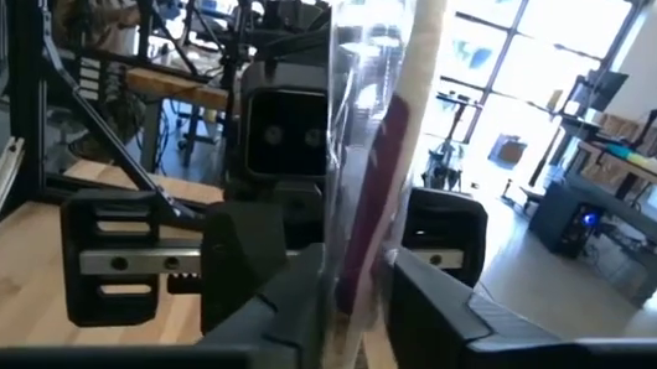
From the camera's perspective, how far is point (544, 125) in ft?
14.10

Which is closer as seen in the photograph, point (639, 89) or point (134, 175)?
point (134, 175)

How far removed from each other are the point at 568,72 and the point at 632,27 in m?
0.70

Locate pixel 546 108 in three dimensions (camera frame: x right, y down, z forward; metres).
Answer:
(2.241, -0.784, 4.184)

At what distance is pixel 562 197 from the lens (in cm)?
329.8

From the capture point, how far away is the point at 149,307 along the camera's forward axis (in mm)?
172

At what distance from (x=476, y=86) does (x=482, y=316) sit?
4.84 m

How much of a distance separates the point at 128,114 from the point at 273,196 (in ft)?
6.07

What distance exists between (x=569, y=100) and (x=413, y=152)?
14.804ft

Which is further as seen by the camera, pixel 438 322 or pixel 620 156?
pixel 620 156

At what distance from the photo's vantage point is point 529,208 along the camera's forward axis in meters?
3.88

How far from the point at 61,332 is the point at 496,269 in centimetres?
273.0

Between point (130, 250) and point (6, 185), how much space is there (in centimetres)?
57.4

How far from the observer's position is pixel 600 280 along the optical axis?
301.2 cm

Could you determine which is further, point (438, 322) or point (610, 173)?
point (610, 173)

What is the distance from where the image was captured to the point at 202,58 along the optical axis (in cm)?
184.9

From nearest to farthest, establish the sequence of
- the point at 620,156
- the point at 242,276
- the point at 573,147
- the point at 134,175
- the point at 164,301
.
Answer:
the point at 242,276, the point at 164,301, the point at 134,175, the point at 620,156, the point at 573,147

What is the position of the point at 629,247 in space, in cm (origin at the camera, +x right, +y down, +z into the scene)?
(226.9, 47.4, 303.5)

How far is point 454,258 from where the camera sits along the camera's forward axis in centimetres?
19.4

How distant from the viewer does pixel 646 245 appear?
9.732ft

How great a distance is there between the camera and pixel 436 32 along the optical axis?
8.2 centimetres

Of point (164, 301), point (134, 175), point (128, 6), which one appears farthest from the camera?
point (128, 6)

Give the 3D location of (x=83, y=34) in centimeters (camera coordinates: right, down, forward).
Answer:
(-96.3, -59.2, 157.2)
